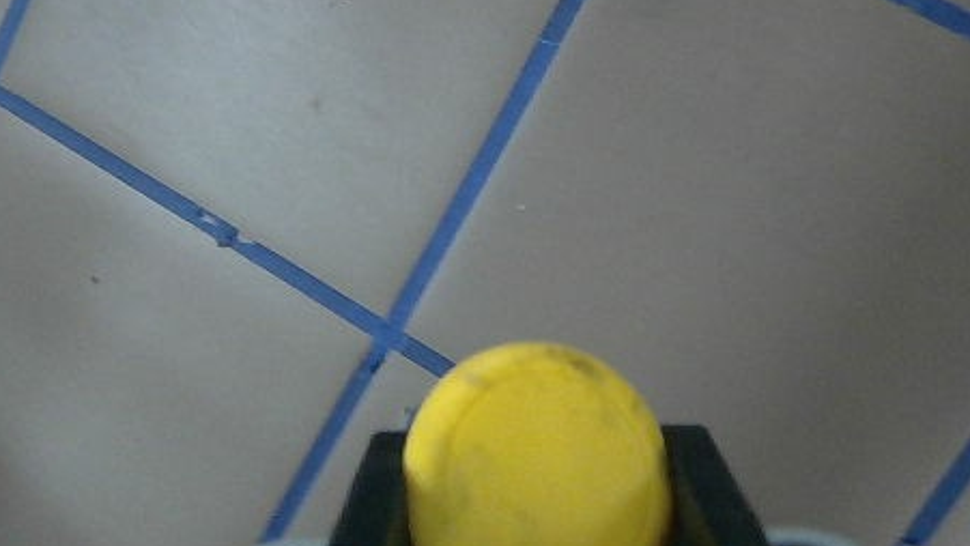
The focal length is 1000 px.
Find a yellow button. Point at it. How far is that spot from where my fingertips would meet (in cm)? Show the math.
Where the fingertips would meet: pixel (534, 491), depth ≈ 16.0 cm
Yellow button: pixel (534, 452), depth ≈ 14.1 cm
Ahead = object depth - fingertip depth = 14.1 - 16.0 = -1.9 cm
Right of the fingertips ≈ -0.1 cm
Down from the fingertips ≈ -1.2 cm
Distance = √(ahead² + right² + down²) = √((-1.9)² + (-0.1)² + (-1.2)²) = 2.2 cm
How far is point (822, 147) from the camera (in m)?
0.42
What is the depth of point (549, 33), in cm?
44.2
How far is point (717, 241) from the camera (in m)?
0.43
